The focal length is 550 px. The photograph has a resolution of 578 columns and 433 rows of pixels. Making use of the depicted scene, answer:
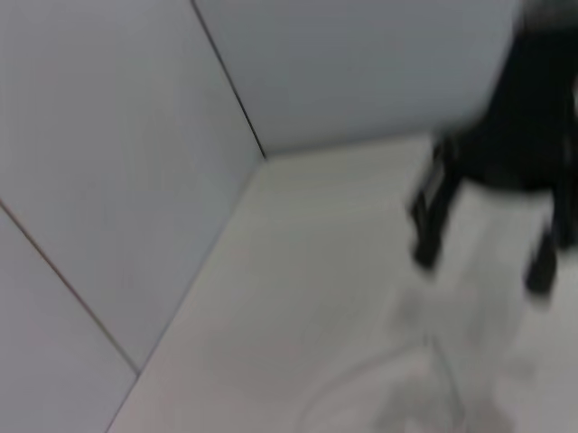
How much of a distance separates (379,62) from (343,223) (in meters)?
0.21

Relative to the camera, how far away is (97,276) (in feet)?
1.76

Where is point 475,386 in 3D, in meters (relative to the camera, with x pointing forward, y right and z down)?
(0.448, 0.155, 0.136)

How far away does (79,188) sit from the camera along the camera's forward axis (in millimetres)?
521

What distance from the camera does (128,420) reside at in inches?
21.19

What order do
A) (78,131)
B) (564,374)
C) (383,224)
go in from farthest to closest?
1. (383,224)
2. (78,131)
3. (564,374)

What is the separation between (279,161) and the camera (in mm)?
827

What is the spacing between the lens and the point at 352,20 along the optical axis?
67.1 centimetres

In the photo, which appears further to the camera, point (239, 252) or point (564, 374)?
point (239, 252)

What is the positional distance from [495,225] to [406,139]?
0.723 feet

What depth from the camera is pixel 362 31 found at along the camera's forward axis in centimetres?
67.7

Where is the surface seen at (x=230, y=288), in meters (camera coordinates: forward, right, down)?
(0.641, -0.061, 0.081)

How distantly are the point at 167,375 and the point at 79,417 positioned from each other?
0.09m

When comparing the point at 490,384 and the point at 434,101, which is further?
the point at 434,101

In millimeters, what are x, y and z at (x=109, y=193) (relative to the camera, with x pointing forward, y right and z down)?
(554, -173, -25)

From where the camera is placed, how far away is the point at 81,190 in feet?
1.72

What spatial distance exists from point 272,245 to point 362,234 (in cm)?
11.4

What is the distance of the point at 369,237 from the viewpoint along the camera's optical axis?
2.054 feet

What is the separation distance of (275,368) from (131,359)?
0.15m

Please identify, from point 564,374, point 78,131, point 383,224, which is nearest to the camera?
point 564,374

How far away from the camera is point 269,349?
54.9 centimetres

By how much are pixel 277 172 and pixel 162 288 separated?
268mm

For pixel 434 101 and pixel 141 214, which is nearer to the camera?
pixel 141 214
